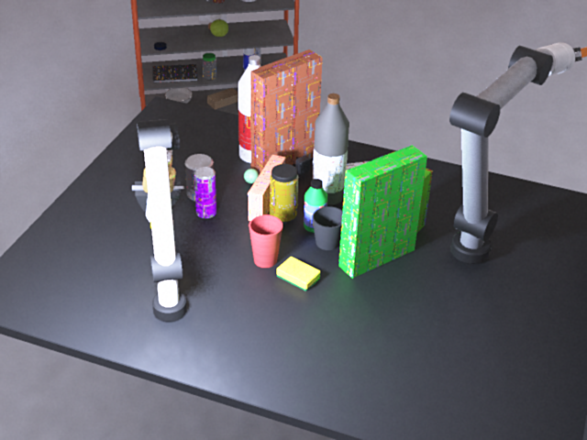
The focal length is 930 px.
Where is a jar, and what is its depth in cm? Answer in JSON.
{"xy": [283, 192], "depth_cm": 237.5}
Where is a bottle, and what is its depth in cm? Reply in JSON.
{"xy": [331, 149], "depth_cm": 239.4}
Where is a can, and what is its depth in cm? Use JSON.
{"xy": [205, 192], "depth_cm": 238.8}
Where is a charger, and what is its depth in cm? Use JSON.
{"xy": [303, 164], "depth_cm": 259.0}
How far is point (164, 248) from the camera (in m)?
2.041
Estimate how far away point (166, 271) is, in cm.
206.2
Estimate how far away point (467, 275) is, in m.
2.295
